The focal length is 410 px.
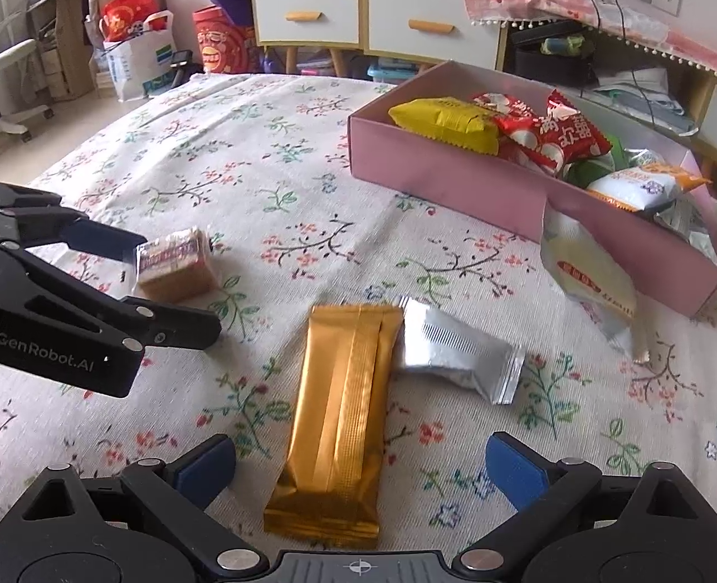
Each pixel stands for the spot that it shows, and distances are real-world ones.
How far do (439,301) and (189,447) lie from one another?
0.436ft

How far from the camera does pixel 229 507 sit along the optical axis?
13.0 centimetres

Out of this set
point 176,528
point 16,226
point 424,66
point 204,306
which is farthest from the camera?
point 424,66

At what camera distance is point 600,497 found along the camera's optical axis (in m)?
0.071

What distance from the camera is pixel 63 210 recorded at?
16.8cm

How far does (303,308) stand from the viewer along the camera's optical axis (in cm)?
19.3

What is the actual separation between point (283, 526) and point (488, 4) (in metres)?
1.088

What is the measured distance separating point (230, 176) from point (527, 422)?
0.249 meters

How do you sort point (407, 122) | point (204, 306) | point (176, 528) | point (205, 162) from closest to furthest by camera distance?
1. point (176, 528)
2. point (204, 306)
3. point (407, 122)
4. point (205, 162)

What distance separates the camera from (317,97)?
1.280ft

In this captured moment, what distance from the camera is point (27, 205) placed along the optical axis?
0.516 feet

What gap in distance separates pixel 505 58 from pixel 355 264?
3.194 feet

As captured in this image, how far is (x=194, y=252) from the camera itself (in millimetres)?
193

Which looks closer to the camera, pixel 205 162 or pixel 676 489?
pixel 676 489

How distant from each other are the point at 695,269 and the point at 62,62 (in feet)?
8.663

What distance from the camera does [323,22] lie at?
40.61 inches

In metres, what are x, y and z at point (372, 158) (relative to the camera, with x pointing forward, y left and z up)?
(0.259, -0.009, 0.086)

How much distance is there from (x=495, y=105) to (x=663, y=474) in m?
0.317

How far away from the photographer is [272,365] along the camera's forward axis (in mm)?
172

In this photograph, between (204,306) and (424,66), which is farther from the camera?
(424,66)

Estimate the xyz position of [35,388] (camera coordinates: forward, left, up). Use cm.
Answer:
(16.2, 16.6, -4.4)

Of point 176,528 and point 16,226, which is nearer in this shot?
point 176,528

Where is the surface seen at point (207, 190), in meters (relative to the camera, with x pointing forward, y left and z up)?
(0.275, 0.106, 0.073)
